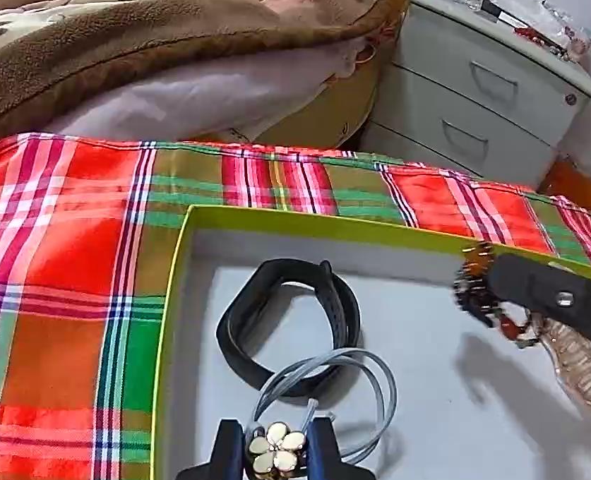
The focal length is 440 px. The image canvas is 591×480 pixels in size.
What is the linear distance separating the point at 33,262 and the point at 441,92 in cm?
80.5

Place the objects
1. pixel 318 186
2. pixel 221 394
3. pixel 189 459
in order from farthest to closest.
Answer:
pixel 318 186 → pixel 221 394 → pixel 189 459

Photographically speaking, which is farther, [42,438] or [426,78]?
[426,78]

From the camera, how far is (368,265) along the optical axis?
0.219 m

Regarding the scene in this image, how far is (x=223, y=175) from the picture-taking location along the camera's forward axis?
26.0cm

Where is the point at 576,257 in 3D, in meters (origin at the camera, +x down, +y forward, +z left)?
(0.004, 0.300, -0.228)

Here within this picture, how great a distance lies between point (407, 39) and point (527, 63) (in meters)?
0.233

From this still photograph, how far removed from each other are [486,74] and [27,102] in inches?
29.62

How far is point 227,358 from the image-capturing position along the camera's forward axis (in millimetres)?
164

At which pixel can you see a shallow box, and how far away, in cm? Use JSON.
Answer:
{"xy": [180, 258], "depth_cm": 17.1}

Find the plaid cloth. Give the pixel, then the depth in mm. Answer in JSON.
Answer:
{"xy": [31, 330], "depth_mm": 156}

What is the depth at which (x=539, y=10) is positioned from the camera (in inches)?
30.94

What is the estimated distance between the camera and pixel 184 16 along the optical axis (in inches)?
17.99

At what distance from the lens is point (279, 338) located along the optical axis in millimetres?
185

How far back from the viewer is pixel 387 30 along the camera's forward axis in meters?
0.784

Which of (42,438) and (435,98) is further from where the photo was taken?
(435,98)

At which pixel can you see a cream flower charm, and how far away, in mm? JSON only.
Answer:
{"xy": [275, 448], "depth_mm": 116}

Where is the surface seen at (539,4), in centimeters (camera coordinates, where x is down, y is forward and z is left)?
(-58.3, 79.7, -56.8)

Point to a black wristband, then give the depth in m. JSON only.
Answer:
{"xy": [285, 322], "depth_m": 0.191}

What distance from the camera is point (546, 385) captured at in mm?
199

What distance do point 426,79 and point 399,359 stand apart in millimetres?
746
